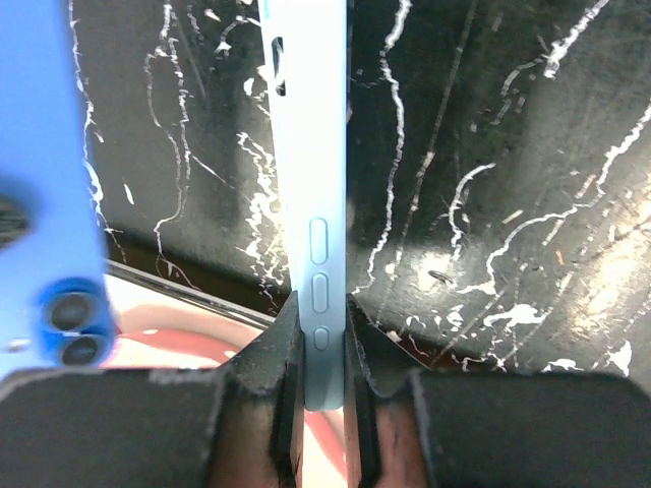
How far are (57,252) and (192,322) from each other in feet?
0.321

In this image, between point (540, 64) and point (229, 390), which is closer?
point (229, 390)

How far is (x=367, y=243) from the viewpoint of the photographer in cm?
16.6

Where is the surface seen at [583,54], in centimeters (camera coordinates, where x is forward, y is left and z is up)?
(11.6, -7.5, 5.7)

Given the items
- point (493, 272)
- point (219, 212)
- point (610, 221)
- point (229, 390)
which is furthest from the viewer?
point (219, 212)

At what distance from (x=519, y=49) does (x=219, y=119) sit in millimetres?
110

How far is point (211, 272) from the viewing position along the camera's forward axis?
0.199 m

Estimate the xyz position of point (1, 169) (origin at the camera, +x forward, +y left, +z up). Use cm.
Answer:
(9.9, 8.3, 2.0)

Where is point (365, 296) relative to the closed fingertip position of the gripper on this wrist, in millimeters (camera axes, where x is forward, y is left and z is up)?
(29, -18, -2)

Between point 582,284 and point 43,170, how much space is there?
0.590ft

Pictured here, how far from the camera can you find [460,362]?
180 mm

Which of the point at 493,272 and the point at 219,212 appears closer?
the point at 493,272

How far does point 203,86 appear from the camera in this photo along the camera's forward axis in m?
0.155

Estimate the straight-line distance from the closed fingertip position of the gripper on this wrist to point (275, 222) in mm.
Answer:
45

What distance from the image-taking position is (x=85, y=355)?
0.423 ft

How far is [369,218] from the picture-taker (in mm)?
160

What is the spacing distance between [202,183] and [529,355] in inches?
6.27

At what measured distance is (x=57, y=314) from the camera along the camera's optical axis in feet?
0.394

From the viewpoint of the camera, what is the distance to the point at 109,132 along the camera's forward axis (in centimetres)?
17.8

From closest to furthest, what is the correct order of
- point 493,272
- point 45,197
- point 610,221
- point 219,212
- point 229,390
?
point 229,390
point 45,197
point 610,221
point 493,272
point 219,212

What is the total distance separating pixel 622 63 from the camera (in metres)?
0.115

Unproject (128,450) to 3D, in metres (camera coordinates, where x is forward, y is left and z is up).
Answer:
(0.030, 0.015, -0.015)

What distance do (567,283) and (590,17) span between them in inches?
3.48

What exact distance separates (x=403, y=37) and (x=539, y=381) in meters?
0.124

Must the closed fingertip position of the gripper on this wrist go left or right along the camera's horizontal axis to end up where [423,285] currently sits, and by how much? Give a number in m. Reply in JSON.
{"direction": "right", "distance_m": 0.041}

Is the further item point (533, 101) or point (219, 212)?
point (219, 212)

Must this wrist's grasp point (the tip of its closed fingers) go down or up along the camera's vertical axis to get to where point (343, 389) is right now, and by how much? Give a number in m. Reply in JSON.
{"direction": "down", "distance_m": 0.021}
